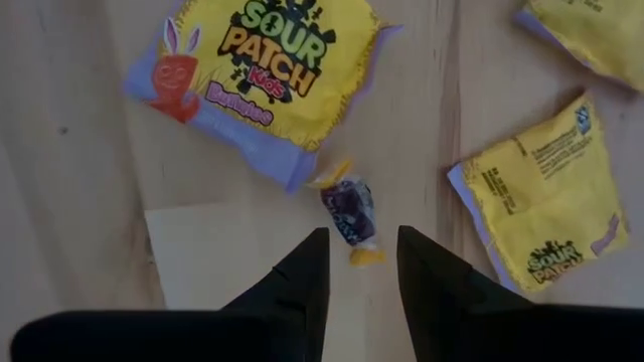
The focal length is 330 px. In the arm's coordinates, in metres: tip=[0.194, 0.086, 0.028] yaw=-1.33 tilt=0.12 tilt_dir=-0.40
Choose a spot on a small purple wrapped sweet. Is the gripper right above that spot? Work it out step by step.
Small purple wrapped sweet: pixel (348, 209)
Going straight down, the gripper lands at: (346, 210)
Error right in the image ~ 0.001 m
Error up in the image ~ 0.000 m
Image right, in the arm's axes = (cos(yaw), sin(yaw)) = (cos(-1.33), sin(-1.33)) = (0.238, -0.971)
Image up, in the arm's axes = (-sin(yaw), cos(yaw)) = (0.971, 0.238)
Move = error right * image right + error up * image up = 0.001 * (0.238, -0.971) + 0.000 * (0.971, 0.238) = (0.000, -0.001) m
Target = tip + move = (0.194, 0.086) + (0.000, -0.001) = (0.194, 0.085) m
Distance to move = sqrt(0.000**2 + (-0.001)**2) = 0.001 m
Lined up (within 0.02 m)? 0.001 < 0.02, so yes
